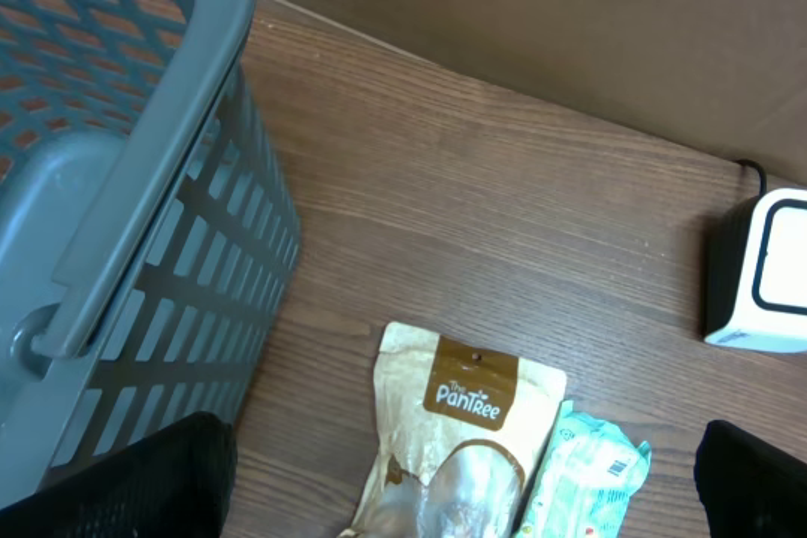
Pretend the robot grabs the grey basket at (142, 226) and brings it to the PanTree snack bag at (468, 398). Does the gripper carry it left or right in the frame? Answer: right
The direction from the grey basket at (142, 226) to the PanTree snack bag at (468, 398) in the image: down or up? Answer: down
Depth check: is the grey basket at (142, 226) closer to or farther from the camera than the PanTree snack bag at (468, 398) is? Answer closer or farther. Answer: closer
